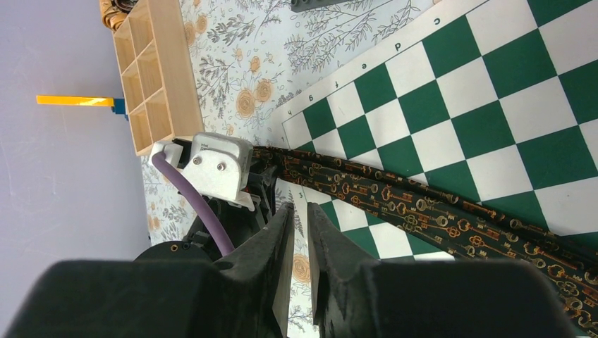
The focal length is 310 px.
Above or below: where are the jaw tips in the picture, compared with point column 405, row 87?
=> In the picture, the jaw tips are below point column 405, row 87.
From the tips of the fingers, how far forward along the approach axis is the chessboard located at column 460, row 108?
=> Estimated 122 millimeters.
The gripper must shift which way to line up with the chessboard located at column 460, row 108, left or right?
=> Easy: right.
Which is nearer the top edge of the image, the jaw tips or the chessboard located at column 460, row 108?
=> The chessboard located at column 460, row 108 is closer to the top edge than the jaw tips.
